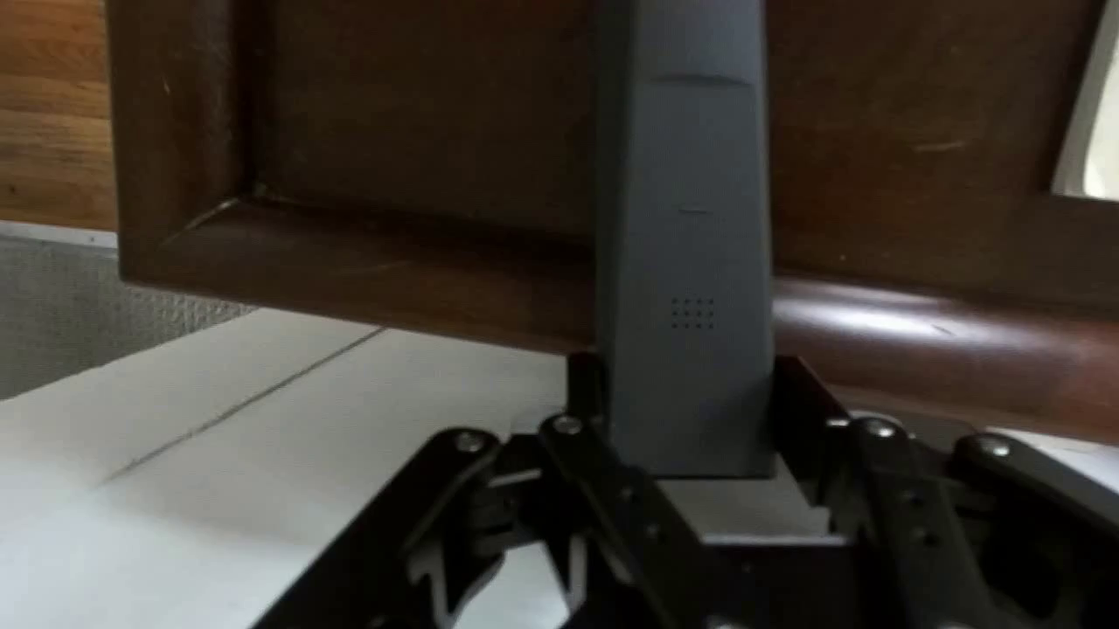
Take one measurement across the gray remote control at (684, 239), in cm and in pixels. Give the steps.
Actual size ≈ 4.4 cm
Edges: (596, 239), (770, 239)
Size in the image = 770 - 596 = 174 px
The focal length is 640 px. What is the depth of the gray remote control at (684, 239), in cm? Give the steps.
Depth = focal length · actual size / size in the image = 640 · 4.4 / 174 = 16.2 cm
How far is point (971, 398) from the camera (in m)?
0.181
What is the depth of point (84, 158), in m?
0.997
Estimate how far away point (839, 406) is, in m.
0.137
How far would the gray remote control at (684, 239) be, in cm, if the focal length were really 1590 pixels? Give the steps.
Depth = focal length · actual size / size in the image = 1590 · 4.4 / 174 = 40.2 cm
